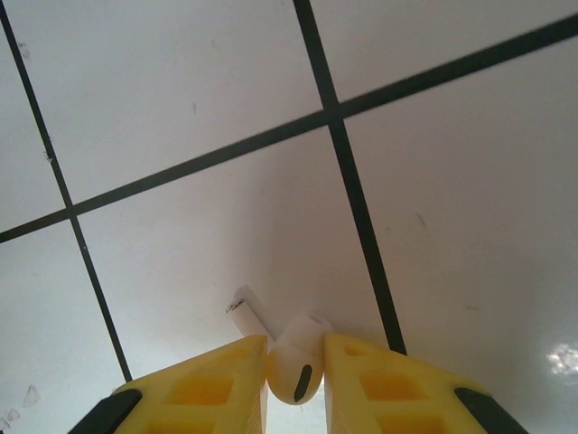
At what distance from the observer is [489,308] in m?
0.080

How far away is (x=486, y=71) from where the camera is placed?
72 mm

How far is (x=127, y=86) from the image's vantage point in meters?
0.106

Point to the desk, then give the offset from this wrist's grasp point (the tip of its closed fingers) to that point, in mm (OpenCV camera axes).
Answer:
(181, 136), offset (-33, -59, 10)

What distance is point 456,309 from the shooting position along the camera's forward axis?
0.083 m

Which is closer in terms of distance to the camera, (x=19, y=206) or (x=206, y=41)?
(x=206, y=41)

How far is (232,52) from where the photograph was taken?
0.092 m

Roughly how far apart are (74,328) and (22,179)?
2.37 inches

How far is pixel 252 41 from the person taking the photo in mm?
89

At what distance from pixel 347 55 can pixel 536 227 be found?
0.181 ft

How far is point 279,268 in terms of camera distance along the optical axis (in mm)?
98

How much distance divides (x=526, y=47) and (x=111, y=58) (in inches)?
4.25

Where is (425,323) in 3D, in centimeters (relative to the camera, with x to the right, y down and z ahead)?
(3.3, 2.5, 8.6)

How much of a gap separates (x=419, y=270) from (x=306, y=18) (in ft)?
0.214

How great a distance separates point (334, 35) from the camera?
82 millimetres

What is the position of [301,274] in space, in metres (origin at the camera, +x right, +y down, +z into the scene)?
(0.003, 0.014, 0.096)

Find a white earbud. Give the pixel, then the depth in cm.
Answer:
[290, 356], 8.9 cm

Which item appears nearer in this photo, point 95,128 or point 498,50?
point 498,50

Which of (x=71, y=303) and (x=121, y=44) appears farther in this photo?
(x=71, y=303)
